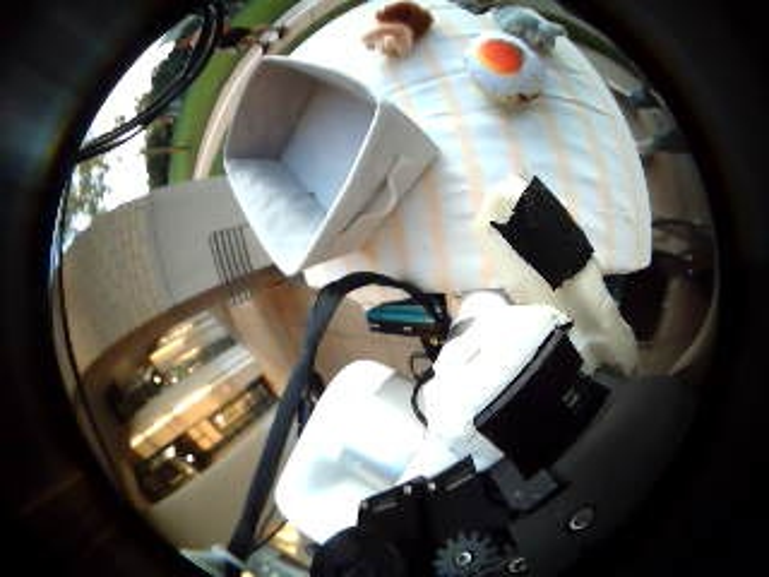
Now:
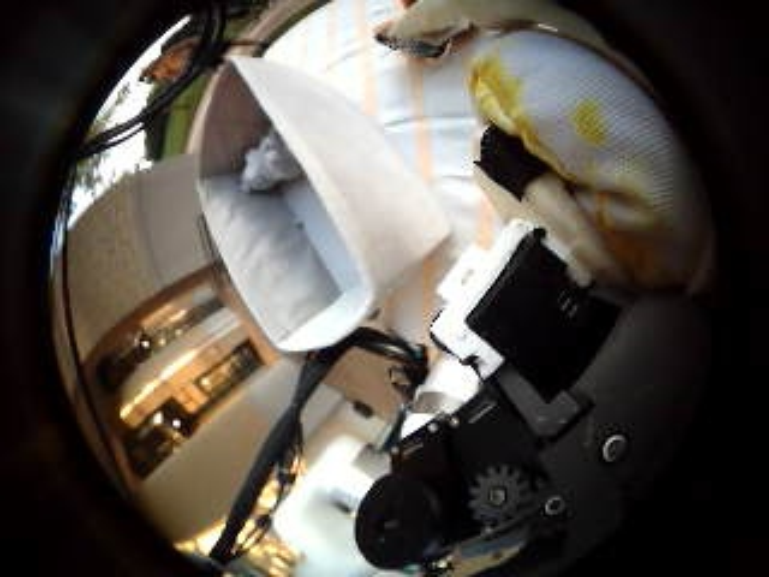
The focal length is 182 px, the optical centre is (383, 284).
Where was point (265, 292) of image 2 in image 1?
[279, 233]
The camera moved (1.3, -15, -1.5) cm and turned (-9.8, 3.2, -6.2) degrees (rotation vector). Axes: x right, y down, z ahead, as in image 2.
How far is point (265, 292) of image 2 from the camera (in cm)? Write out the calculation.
In image 1: (279, 233)
Lens distortion: too large to triangulate
Depth: about 24.2 cm
